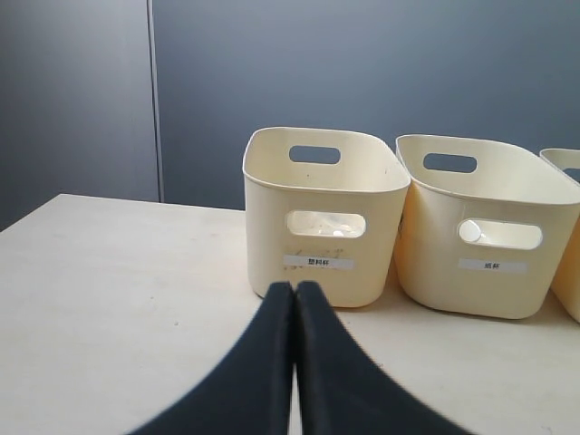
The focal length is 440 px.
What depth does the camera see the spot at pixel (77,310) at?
48 cm

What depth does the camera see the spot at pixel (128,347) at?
43 cm

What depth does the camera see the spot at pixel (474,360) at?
45 cm

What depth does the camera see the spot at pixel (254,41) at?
99 cm

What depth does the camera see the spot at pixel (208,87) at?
105 cm

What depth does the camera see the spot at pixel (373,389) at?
7 cm

